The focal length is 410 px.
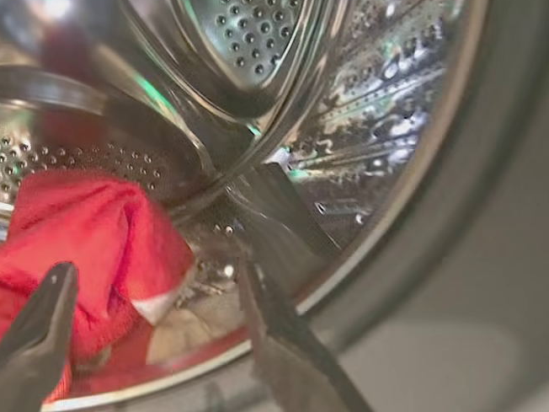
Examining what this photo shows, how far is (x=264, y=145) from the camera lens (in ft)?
1.24

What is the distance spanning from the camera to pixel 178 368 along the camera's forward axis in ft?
0.68

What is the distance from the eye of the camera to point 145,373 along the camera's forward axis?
20.8 cm

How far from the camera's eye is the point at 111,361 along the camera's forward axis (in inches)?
8.59
